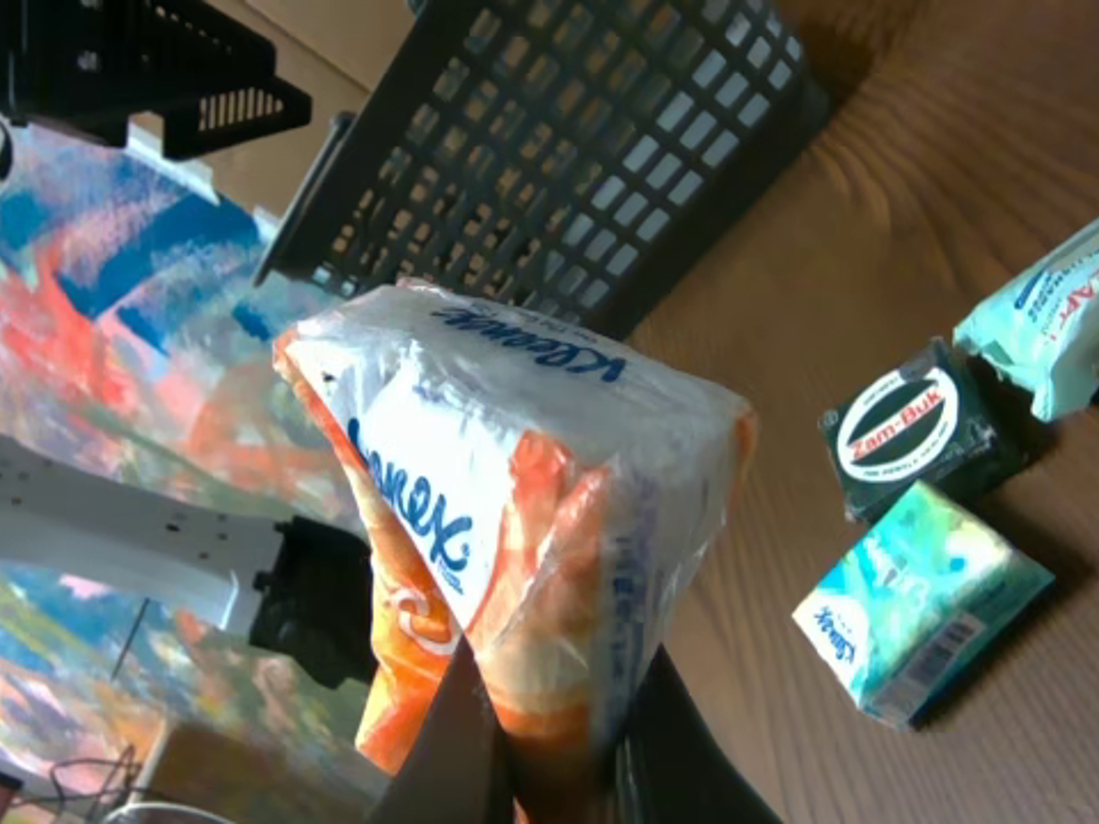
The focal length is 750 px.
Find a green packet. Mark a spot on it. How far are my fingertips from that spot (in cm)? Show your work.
Where the fingertips would meet: at (534, 681), depth: about 9.5 cm
Green packet: at (933, 582), depth: about 25.0 cm
Forward = object depth - fingertip depth = 25.0 - 9.5 = 15.5 cm
Right of the fingertips: about 13.5 cm
Down from the fingertips: about 2.4 cm
Straight-line distance = sqrt(forward^2 + right^2 + down^2) = sqrt(15.5^2 + 13.5^2 + 2.4^2) = 20.7 cm
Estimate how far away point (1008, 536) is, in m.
0.268
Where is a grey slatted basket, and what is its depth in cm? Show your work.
Position in the image: (575, 133)
Opposite edges: (314, 168), (781, 168)
Apparent span = 781 - 314 = 467 px
Actual span: about 34.0 cm
Depth = focal length * actual span / apparent span = 750 * 34.0 / 467 = 54.6 cm
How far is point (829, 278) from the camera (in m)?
0.438
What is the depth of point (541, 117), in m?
0.507
